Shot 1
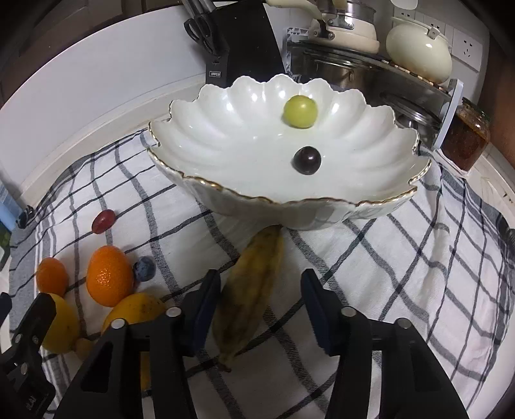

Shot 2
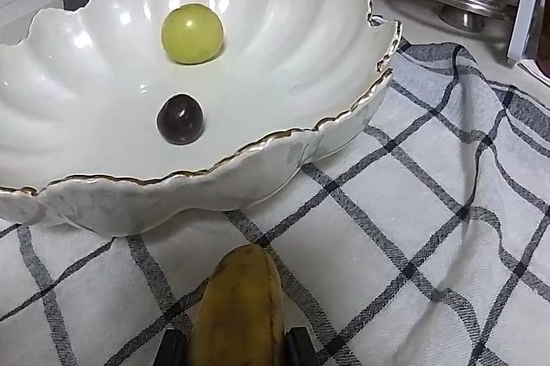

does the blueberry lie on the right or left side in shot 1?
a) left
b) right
a
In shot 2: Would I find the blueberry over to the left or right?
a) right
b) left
b
